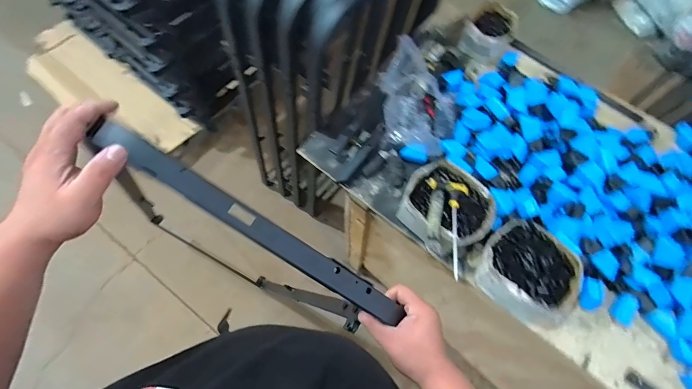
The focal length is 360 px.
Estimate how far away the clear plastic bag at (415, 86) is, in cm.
79.9
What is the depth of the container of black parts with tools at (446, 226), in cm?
70.2
